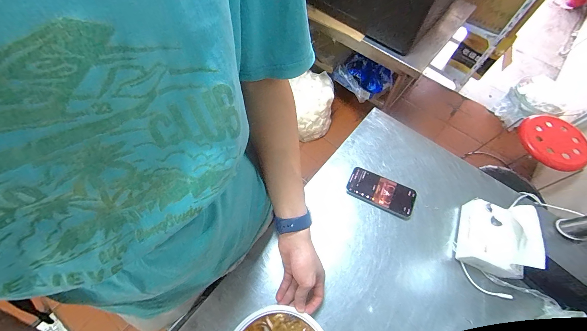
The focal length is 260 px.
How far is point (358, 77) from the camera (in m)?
1.368
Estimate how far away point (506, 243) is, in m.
0.442
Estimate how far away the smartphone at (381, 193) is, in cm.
55.7
